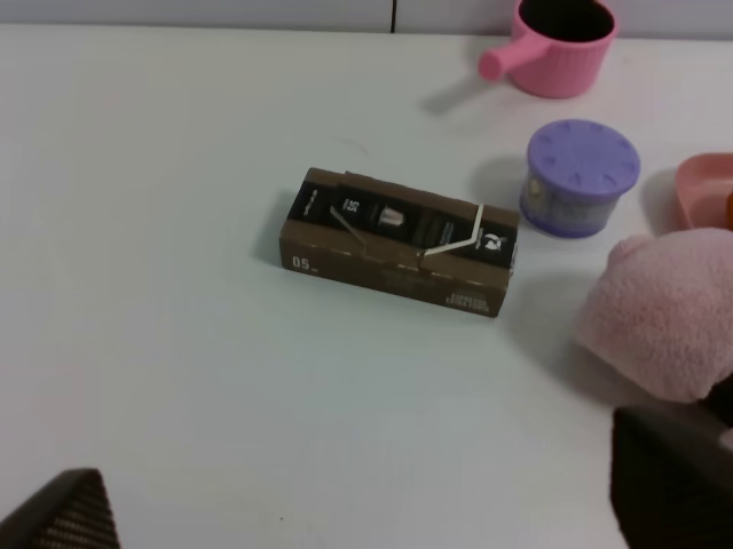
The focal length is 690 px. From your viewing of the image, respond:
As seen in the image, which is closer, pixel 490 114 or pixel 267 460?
pixel 267 460

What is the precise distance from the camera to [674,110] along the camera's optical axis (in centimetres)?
64.4

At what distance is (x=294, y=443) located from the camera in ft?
1.344

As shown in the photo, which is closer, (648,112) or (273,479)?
(273,479)

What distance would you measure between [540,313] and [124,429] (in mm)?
278

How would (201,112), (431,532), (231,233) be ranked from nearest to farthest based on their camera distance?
(431,532) → (231,233) → (201,112)

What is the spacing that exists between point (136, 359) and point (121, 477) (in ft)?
0.255

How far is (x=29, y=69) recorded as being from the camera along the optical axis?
0.622 m

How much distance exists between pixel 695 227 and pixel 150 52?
0.496 metres

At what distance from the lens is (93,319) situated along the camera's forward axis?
456 millimetres

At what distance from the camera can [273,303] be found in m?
0.474

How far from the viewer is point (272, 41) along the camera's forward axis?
0.676 meters

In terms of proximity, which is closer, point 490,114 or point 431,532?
point 431,532

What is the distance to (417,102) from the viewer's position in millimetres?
632

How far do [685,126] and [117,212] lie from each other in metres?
0.490

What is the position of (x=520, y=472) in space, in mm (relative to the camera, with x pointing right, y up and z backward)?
(86, -113, -406)

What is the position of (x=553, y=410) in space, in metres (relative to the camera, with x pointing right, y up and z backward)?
(0.112, -0.082, -0.432)

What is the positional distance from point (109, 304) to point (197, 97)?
0.232 metres

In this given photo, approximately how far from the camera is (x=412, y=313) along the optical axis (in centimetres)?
47.5

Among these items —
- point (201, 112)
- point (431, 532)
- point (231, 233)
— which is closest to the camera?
point (431, 532)

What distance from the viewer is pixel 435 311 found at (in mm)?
477

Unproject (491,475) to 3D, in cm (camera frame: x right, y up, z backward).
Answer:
(6.9, -11.4, -40.4)

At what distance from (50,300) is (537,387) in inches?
12.73
